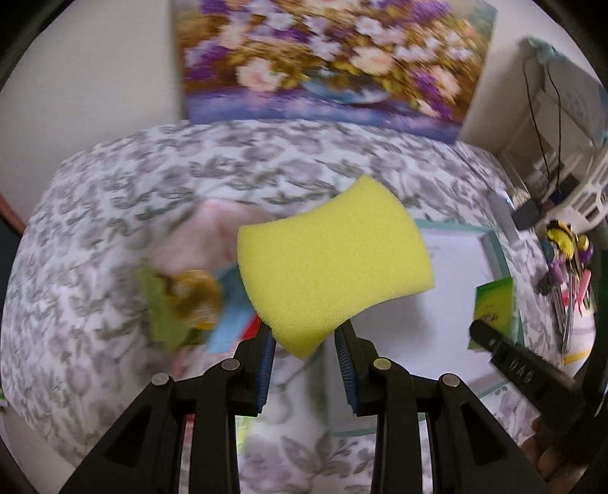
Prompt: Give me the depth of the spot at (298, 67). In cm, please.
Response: 30.4 centimeters

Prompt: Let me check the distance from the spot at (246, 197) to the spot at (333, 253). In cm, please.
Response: 22.7 centimeters

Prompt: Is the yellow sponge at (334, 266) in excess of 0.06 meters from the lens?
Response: yes

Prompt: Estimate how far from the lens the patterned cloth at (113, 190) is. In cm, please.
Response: 30.6 centimeters

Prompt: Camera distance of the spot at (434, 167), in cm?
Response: 36.6 centimeters

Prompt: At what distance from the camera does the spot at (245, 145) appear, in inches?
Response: 13.9 inches

